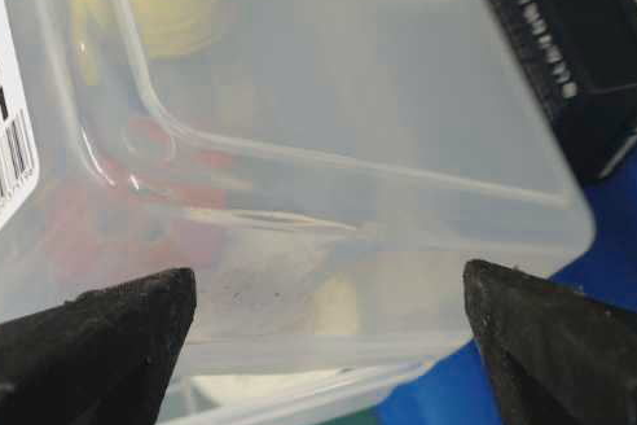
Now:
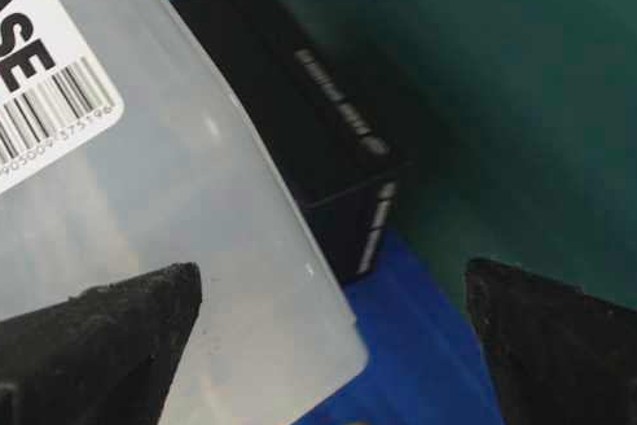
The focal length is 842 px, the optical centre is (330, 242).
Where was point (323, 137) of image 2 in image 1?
[614, 25]
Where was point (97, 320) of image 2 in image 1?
on the gripper
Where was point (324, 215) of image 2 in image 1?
[598, 107]
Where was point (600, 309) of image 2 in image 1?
on the gripper
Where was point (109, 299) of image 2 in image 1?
on the gripper
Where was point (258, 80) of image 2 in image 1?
out of view
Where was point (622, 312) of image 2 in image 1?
on the gripper
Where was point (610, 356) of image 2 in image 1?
on the gripper
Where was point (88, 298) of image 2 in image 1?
on the gripper
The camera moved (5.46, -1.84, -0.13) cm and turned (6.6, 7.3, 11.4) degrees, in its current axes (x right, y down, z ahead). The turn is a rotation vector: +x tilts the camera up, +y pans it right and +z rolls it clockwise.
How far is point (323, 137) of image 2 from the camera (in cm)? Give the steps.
Match in image 1: (614, 25)
Lens distortion: small
Without the rotation = (614, 25) rotated by (-6.6, -7.3, -11.4) degrees = (458, 92)
Parallax in x = 458 - 323 = 135 px
Pixels from centre = 458 - 330 = 128 px
Depth = (focal length * move right - pixels from centre * move ahead) / parallax = (842 * 5.46 - 128 * (-0.13)) / 135 = (4597.32 - (-16.64)) / 135 = 4613.96 / 135 = 34.2 cm
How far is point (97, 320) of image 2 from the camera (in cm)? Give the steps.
Match in image 1: it moves with the camera, so can't triangulate
Depth by eye ~ 11.2 cm
